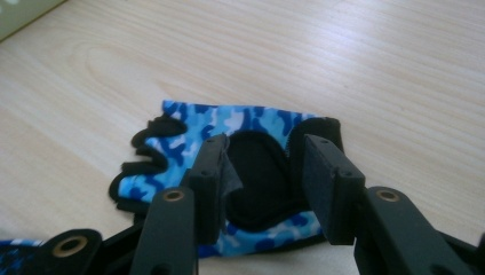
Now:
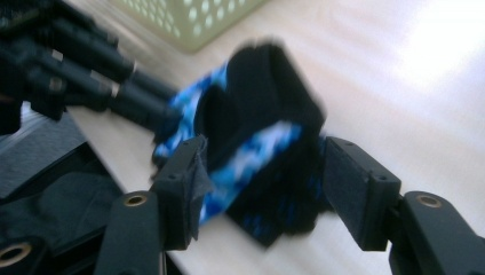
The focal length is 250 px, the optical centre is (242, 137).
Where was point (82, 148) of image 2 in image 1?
out of view
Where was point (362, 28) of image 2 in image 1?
[121, 69]
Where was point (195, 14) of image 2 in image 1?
out of view
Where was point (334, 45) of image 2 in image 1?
[77, 99]
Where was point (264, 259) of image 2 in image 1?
out of view
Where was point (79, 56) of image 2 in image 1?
out of view
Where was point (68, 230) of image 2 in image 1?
out of view
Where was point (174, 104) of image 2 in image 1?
moved
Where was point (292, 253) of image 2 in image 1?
out of view
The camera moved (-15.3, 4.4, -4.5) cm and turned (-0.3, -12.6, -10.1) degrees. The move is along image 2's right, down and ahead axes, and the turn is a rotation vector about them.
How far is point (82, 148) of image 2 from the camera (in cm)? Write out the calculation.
Match in image 1: out of view, so can't triangulate
Depth by eye ≈ 41.4 cm
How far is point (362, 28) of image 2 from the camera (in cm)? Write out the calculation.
Match in image 1: (121, 69)
Lens distortion: small
Without the rotation = (121, 69) rotated by (0.3, 12.6, 10.1) degrees = (195, 58)
Disparity in x = 195 − 362 = -167 px
Pixels from centre = 195 − 242 = -47 px
Depth = (focal length × move right − pixels from centre × move ahead) ÷ disparity = (250 × (-15.3) − (-47) × (-4.5)) ÷ (-167) = (-3825 − 211.5) ÷ (-167) = -4036.5 ÷ (-167) = 24.2 cm
